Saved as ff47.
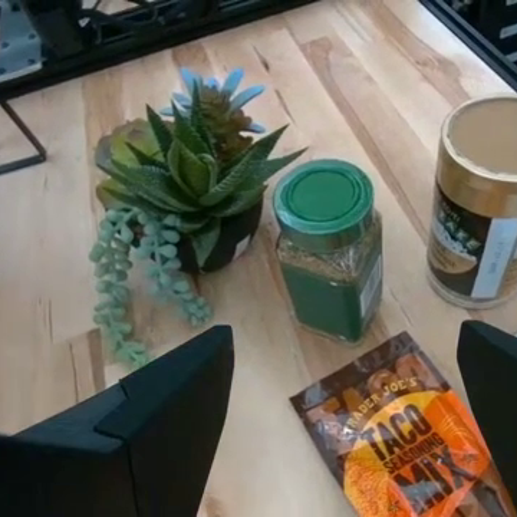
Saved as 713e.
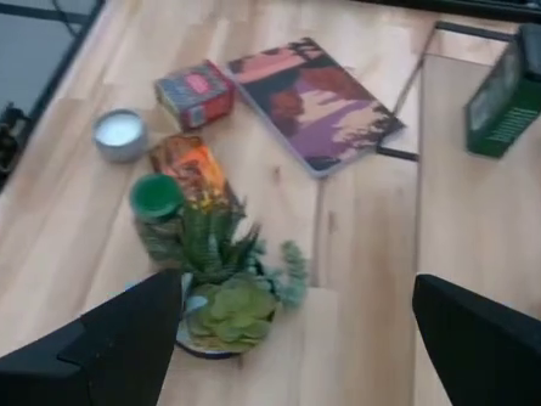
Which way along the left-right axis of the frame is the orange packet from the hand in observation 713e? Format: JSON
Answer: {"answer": "left"}
